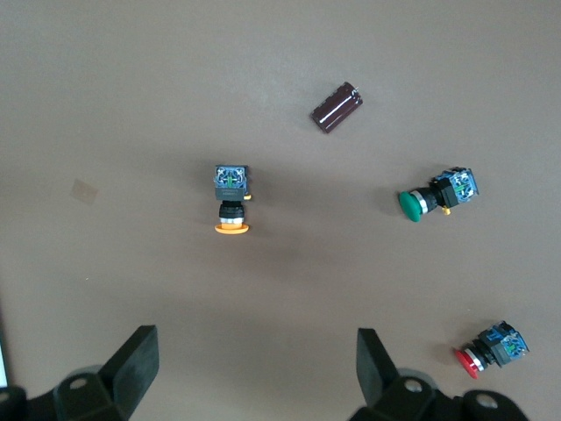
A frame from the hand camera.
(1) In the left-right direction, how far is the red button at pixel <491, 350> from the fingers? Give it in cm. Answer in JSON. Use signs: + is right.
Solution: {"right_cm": 27.6}
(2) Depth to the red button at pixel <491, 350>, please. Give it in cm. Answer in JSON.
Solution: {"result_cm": 42.3}
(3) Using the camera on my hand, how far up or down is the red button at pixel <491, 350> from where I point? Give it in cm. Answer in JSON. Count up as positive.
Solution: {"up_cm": -14.4}
